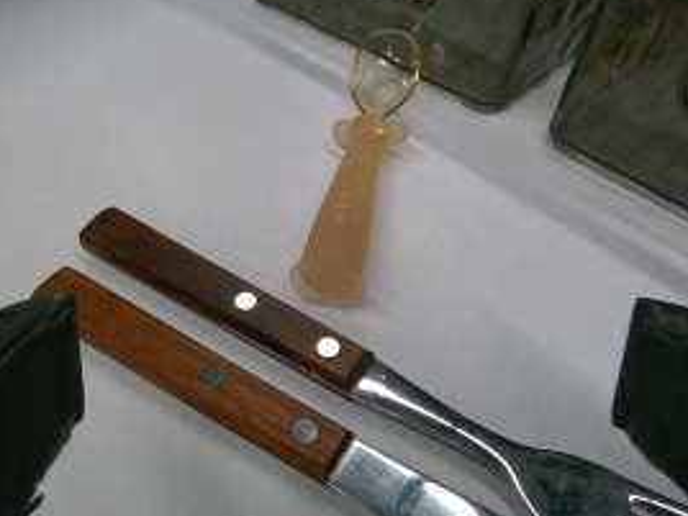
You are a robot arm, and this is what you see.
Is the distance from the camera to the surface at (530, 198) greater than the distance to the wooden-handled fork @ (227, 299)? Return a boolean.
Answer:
true
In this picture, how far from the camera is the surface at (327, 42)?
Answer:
10.2 inches
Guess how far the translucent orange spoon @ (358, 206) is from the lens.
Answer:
6.8 inches
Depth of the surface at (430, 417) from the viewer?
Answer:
5.4 inches
